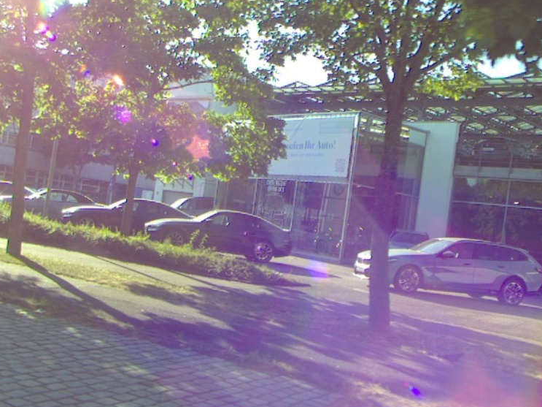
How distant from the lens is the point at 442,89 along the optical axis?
12.6 metres

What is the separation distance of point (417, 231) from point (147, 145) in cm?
1445

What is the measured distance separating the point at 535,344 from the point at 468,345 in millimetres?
1950

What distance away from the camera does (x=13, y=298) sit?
919 centimetres

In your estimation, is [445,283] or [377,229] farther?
[445,283]

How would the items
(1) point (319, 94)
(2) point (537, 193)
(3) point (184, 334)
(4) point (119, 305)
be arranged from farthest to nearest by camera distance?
(1) point (319, 94)
(2) point (537, 193)
(4) point (119, 305)
(3) point (184, 334)

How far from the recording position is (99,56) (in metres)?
13.1

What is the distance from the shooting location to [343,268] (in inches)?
1018

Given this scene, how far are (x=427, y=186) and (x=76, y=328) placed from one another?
2532 cm

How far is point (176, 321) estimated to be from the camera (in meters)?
9.33

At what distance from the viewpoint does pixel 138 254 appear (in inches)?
664

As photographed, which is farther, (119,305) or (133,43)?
(133,43)

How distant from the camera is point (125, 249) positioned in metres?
17.1

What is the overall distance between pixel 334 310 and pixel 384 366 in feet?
15.1

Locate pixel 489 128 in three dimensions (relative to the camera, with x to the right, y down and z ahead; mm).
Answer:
(12808, -4210, 43613)

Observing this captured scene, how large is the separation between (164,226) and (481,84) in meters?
12.5

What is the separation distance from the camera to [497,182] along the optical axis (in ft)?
103

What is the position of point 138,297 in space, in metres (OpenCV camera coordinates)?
(-2.05, 1.39, 10.95)

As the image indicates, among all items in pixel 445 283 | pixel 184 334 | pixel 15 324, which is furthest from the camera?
pixel 445 283

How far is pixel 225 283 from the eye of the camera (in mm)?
14523

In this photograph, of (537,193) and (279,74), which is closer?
(279,74)

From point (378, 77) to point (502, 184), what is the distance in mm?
22011

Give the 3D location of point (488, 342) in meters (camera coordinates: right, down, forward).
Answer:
(3.38, 2.10, 11.46)
